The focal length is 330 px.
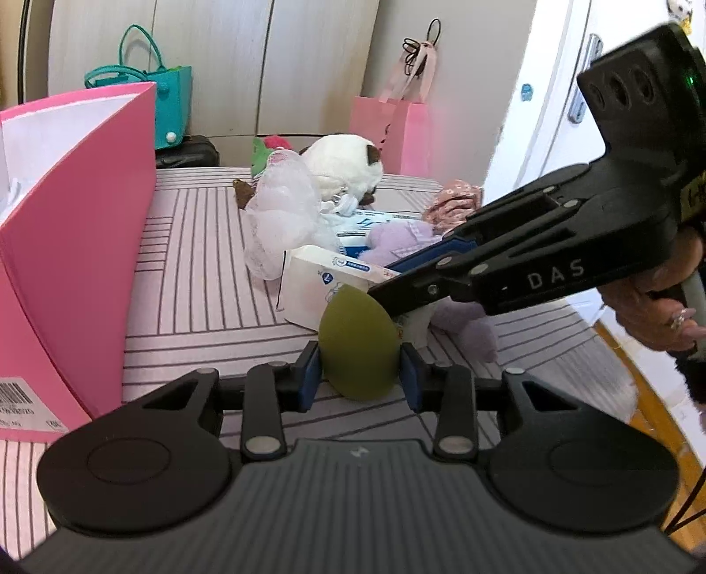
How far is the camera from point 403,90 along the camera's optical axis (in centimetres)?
76.5

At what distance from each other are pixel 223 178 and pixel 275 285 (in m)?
0.187

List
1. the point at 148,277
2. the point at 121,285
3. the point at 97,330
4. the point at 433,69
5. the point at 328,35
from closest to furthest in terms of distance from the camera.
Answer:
the point at 97,330, the point at 121,285, the point at 148,277, the point at 433,69, the point at 328,35

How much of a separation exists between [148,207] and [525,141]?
0.640 metres

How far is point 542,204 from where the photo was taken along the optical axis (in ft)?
0.488

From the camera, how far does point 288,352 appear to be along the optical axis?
0.174 metres

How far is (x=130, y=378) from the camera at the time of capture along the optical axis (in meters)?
0.133

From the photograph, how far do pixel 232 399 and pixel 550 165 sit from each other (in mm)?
744

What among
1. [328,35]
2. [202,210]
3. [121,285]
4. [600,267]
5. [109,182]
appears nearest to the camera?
[600,267]

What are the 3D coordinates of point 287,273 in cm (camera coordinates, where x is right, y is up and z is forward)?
(-3.8, 0.0, 17.7)

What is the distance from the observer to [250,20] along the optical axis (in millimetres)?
715

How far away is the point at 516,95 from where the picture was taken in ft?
1.609

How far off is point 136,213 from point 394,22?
1.016 meters

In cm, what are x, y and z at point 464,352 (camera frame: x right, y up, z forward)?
(6.8, -5.0, 19.6)

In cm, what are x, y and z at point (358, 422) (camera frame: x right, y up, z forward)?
(0.1, -7.2, 14.7)

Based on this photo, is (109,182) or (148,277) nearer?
(109,182)

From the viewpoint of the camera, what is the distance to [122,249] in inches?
6.33

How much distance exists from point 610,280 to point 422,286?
82mm

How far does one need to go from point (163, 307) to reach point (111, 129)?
0.359ft

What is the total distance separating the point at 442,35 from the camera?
63.8 cm

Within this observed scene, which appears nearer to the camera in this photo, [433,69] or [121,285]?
[121,285]

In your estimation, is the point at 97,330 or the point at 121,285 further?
the point at 121,285

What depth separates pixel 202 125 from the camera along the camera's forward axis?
2.832ft
